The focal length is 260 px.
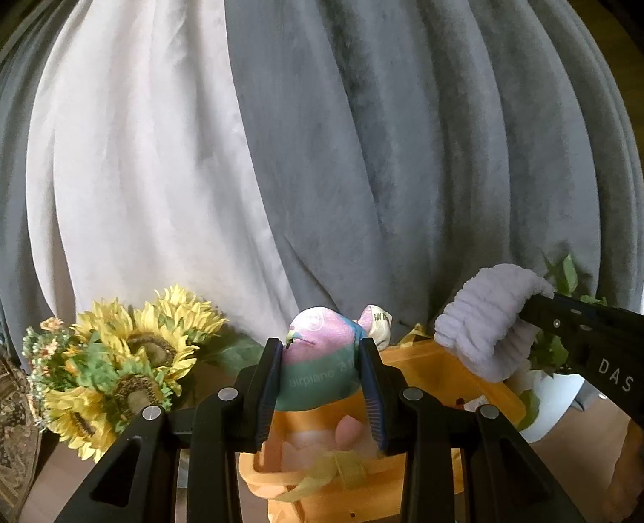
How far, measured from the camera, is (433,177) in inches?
12.76

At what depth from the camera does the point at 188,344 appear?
230mm

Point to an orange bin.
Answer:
[488,380]

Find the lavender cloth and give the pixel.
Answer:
(484, 321)

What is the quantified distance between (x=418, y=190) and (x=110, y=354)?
0.374m

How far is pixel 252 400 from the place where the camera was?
70mm

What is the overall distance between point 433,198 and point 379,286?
0.468 feet

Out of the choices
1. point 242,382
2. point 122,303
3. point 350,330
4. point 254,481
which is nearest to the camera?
point 242,382

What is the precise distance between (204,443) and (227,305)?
28.8 cm

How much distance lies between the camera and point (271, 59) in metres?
0.259

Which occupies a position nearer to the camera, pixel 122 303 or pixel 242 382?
pixel 242 382

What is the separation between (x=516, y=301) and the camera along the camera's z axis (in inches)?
4.71

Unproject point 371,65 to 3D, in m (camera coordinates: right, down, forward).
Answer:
(0.058, -0.233, 0.243)

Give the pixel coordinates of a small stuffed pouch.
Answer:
(318,351)

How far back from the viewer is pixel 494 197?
25.4 cm

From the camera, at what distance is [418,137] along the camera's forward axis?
29.6 centimetres

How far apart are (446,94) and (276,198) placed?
10.99 inches

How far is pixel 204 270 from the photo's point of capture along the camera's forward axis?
0.307 meters

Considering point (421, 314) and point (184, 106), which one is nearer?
point (184, 106)

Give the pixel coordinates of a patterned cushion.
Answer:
[3, 414]

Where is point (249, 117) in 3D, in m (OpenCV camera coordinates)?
(-0.100, -0.203, 0.319)
